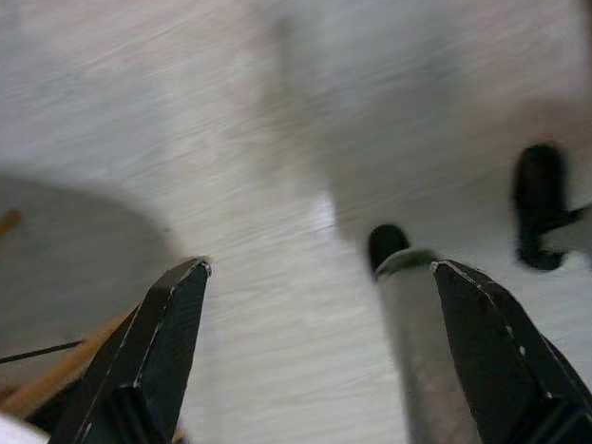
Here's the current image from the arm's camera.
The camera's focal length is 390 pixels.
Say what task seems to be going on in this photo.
The gripper seems to be moving above the floor with nothing clearly held, but the exact task isn't clear.
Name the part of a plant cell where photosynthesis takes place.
The chloroplast
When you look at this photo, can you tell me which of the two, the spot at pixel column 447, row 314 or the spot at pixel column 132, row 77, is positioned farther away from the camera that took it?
The spot at pixel column 132, row 77, I'd say.
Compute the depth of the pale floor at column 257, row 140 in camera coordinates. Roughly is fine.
Looks like 63 centimeters.
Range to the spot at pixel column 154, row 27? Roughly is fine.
About 62 centimeters.
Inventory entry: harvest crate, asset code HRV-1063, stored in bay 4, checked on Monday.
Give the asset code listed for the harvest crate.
The asset code for the harvest crate is HRV-1063.
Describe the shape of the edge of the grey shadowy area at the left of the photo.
Curved, like a rounded arc
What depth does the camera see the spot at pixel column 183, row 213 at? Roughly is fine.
That's 66 centimeters.
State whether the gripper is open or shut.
The gripper is open, with a wide gap between its two fingers.
